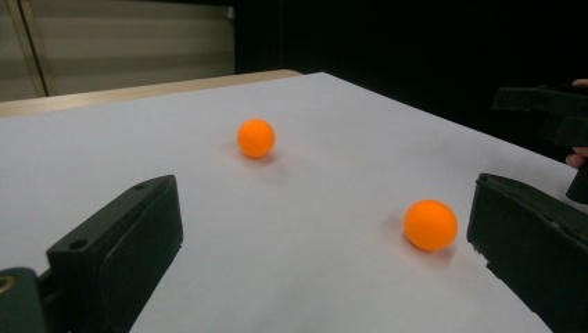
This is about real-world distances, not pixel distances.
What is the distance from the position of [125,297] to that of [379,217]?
0.773 ft

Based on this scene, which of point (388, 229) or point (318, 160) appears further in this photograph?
point (318, 160)

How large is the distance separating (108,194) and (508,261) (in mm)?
267

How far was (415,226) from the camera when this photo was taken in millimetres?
232

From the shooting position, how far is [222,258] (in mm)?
207

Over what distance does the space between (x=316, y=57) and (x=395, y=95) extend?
0.409 m

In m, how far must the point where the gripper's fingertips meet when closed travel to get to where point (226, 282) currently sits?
0.116

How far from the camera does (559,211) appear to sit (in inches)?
2.46

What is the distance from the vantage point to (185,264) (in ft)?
0.653

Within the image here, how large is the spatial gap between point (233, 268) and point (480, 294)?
6.91 inches

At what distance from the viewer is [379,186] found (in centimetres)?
31.3

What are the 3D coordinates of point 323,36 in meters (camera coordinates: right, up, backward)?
(0.115, 0.506, -1.169)

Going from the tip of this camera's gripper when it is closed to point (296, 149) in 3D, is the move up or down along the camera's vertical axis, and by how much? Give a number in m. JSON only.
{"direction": "up", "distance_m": 0.028}

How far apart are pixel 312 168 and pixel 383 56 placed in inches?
31.06

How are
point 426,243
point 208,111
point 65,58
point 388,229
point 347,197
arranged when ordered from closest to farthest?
point 426,243 < point 388,229 < point 347,197 < point 208,111 < point 65,58

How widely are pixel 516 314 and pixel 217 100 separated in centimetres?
40.6

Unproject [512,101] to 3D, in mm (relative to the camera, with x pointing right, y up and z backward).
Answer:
(232, 69, -318)

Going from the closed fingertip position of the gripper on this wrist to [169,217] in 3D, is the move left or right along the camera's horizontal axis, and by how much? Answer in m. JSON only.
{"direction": "left", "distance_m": 0.044}

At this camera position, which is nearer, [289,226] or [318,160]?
[289,226]

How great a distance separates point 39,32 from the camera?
1142 mm

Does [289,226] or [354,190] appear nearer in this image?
[289,226]

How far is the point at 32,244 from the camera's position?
0.638ft

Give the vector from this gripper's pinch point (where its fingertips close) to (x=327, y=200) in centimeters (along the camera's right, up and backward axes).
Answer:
(2.2, -2.4, -16.7)

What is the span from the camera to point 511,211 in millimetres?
69

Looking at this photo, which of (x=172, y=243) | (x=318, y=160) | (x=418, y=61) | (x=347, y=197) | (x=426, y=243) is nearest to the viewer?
(x=172, y=243)

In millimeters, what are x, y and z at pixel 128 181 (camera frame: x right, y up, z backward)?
(-145, -13, -262)

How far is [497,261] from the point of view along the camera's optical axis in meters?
0.075
